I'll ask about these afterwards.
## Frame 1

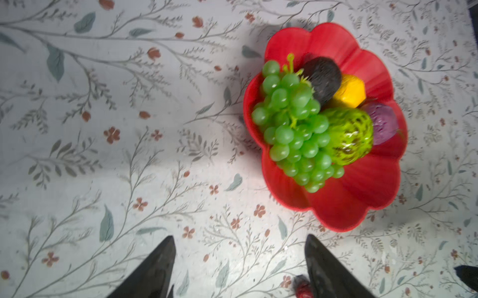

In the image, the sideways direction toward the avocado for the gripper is right.
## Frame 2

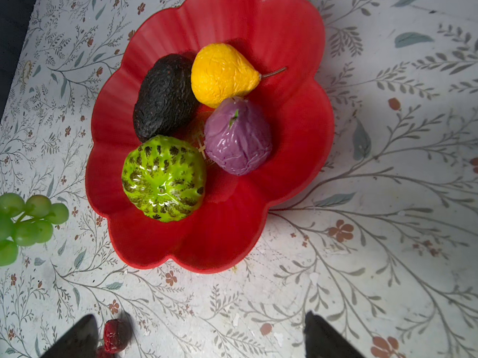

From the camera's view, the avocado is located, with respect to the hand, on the left.
